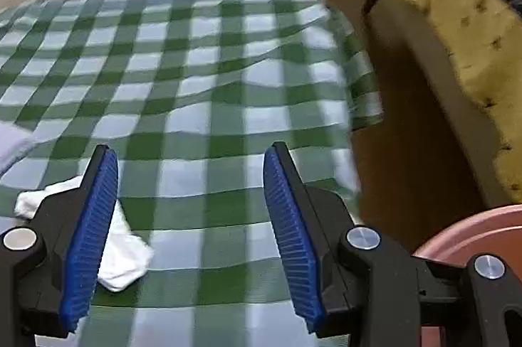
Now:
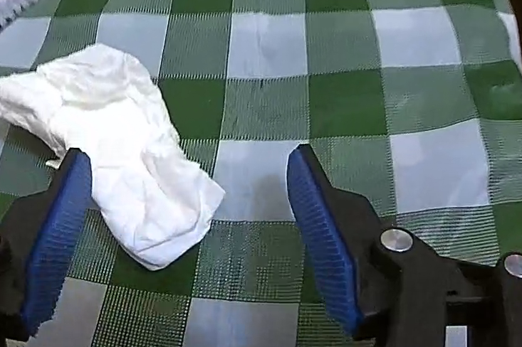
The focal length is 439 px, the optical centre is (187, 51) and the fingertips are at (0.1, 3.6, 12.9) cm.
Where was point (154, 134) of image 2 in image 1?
[115, 224]
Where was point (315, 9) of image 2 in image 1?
[212, 156]
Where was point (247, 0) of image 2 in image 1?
[171, 152]
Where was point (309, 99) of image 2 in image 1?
[205, 207]
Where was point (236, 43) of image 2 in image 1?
[163, 177]
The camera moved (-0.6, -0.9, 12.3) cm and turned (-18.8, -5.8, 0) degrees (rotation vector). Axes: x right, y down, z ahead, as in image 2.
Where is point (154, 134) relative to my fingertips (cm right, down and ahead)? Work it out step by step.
In image 1: (115, 224)
Lens distortion: too large to triangulate
Estimated depth ≈ 13.8 cm
Right of the camera = (x − centre x) × depth / focal length = (154 − 187) × 13.8 / 439 = -1.0 cm
Down from the camera = (y − centre y) × depth / focal length = (134 − 51) × 13.8 / 439 = 2.6 cm
From the fingertips = (right, down, depth) − fingertips = (-1.0, 2.6, 13.8) − (0.1, 3.6, 12.9) = (-1.1, -1.0, 0.9) cm
Would closing now pinch that exact spot? maybe
